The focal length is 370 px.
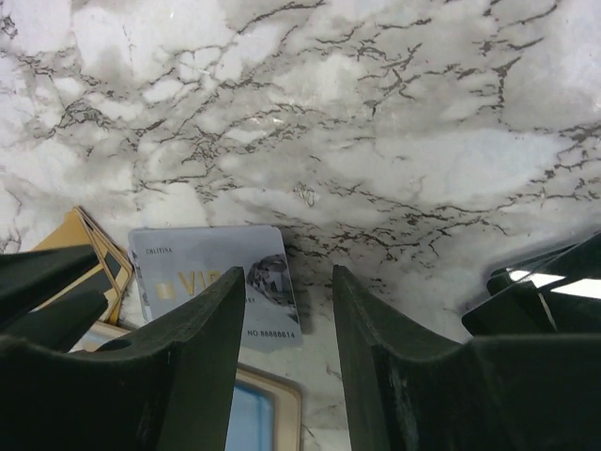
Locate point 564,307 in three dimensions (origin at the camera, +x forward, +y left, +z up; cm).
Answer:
(11.3, -8.1, -2.5)

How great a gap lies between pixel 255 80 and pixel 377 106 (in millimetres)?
51

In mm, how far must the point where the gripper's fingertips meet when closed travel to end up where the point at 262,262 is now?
16

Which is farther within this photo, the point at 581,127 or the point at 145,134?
the point at 145,134

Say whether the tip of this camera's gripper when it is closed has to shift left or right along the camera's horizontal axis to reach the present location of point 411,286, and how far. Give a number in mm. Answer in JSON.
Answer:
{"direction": "right", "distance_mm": 47}

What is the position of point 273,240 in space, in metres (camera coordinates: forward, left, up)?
(0.154, 0.012, -0.005)

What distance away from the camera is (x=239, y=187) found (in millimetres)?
163

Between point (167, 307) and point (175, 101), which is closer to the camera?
point (175, 101)

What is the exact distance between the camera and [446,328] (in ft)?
0.454

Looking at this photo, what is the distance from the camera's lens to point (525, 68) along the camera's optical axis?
110 mm

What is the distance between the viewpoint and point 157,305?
0.637ft

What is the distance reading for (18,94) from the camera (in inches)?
8.48

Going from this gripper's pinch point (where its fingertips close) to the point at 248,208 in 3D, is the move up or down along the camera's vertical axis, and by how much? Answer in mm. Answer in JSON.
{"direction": "up", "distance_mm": 28}

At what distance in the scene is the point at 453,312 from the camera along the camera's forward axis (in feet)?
0.446

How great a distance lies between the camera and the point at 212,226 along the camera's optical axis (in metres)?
0.175

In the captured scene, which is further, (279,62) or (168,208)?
(168,208)

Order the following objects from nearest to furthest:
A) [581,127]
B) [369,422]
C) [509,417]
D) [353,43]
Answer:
[509,417], [369,422], [581,127], [353,43]

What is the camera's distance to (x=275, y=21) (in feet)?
0.457

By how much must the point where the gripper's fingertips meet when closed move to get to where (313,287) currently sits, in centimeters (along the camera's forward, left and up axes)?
(1.0, -1.0, -0.6)

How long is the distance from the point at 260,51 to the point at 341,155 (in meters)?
0.053

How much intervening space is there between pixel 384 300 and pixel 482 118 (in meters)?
0.074

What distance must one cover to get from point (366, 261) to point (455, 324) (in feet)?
0.132

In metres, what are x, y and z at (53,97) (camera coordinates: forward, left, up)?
(0.202, 0.138, 0.072)

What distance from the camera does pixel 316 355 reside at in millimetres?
167

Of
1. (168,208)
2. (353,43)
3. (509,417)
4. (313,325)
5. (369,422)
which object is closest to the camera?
(509,417)

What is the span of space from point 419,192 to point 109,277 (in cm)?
17.5

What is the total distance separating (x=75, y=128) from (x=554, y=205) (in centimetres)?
22.7
